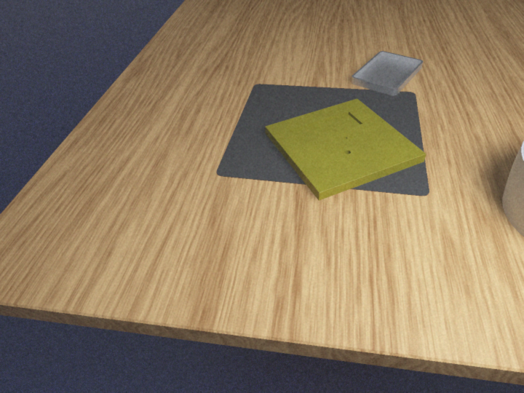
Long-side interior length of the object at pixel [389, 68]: 11.6 cm
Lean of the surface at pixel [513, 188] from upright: 5°
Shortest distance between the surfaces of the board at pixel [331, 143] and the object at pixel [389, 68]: 5.9 cm
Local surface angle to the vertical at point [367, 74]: 89°
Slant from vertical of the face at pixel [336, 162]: 90°
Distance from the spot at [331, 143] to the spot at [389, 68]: 26.6 cm
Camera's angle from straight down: 45°
